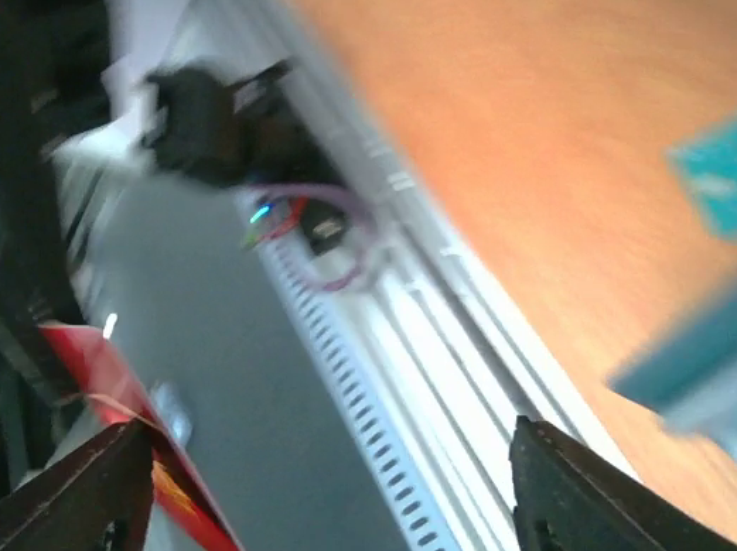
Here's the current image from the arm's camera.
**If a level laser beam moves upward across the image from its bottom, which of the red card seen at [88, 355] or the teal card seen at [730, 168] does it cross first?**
The red card.

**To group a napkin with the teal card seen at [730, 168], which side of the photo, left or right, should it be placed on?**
Right.

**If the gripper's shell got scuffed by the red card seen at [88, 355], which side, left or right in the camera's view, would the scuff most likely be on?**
Left.

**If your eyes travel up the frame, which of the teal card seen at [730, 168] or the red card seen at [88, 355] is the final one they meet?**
The teal card.

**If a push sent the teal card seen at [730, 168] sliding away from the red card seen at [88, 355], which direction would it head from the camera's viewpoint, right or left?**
Right.

